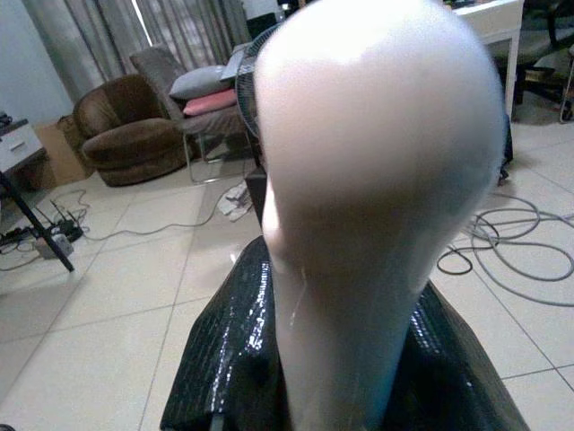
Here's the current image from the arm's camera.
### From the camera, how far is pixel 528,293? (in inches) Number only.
42.5

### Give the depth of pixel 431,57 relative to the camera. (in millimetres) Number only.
53

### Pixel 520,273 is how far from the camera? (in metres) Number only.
1.145

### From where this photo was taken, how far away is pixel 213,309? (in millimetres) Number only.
65

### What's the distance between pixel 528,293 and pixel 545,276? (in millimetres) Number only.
96

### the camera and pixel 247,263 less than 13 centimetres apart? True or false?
True

